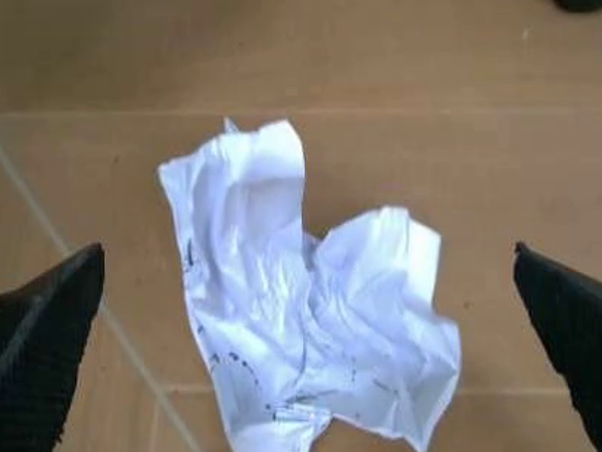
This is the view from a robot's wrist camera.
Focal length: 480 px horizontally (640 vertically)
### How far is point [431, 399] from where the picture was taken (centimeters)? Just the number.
19.7

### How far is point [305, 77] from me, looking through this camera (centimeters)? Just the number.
33.1

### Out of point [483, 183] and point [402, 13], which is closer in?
point [483, 183]

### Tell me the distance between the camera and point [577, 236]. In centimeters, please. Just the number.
28.4

